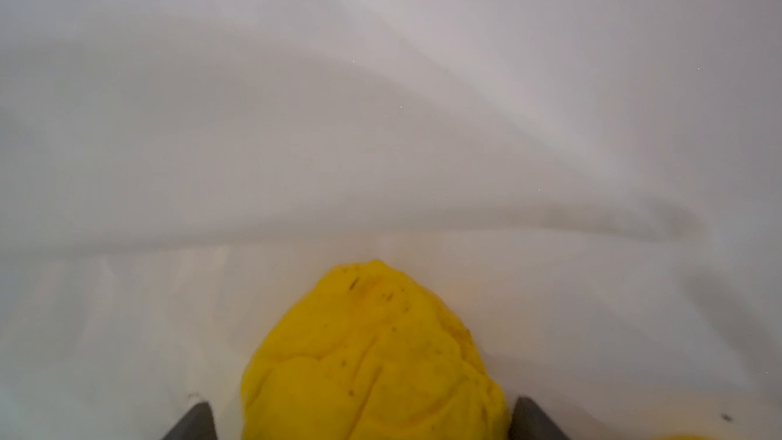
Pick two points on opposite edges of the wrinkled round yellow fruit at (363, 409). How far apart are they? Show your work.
True size ≈ 6.5 cm
Edges: (243, 409), (507, 409)
Apparent size = 507 − 243 = 264 px
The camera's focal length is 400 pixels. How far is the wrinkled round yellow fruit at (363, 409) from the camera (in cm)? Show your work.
Depth = focal length × true size ÷ apparent size = 400 × 6.5 ÷ 264 = 9.8 cm
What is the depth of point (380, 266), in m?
0.115
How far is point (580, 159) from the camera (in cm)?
16.4
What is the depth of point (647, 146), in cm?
15.9
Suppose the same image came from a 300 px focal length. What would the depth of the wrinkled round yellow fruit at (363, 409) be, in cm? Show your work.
Depth = focal length × true size ÷ apparent size = 300 × 6.5 ÷ 264 = 7.4 cm
